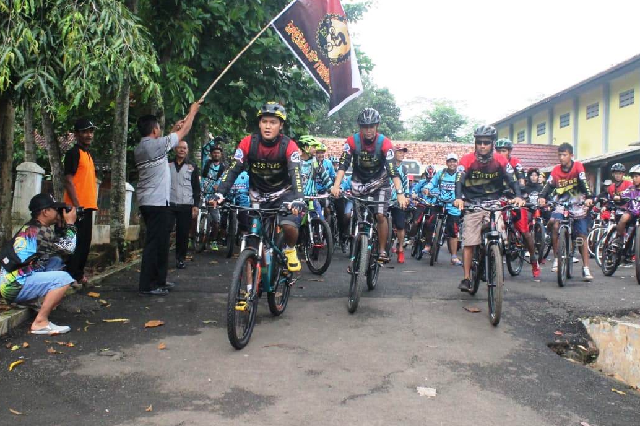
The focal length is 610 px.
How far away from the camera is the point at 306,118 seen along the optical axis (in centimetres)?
1370

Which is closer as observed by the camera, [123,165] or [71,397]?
[71,397]

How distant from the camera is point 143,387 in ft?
13.3

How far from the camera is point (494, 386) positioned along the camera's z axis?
4.34 meters

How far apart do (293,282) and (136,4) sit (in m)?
4.71

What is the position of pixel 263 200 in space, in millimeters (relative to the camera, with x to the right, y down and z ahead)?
(-526, -119, 5686)

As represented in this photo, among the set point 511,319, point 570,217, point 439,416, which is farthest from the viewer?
point 570,217

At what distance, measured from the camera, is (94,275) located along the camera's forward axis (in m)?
7.69

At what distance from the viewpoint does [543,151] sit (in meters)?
29.2

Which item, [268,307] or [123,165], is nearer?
[268,307]

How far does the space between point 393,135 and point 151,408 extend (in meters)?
42.2

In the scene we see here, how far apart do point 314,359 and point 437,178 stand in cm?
678

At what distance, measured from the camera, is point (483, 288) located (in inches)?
302

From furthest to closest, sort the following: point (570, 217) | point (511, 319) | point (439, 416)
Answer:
point (570, 217) → point (511, 319) → point (439, 416)

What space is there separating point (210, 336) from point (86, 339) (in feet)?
3.29

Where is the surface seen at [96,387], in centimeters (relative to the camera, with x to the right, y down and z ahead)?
(-146, 114, 404)

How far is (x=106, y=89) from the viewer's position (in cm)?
536

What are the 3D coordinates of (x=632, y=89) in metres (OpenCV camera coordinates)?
(12.03, -4.76, 23.27)

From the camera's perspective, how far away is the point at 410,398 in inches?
158

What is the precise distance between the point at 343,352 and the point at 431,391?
959 millimetres

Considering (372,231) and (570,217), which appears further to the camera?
(570,217)

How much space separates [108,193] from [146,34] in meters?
5.96

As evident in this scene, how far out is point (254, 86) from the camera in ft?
37.3
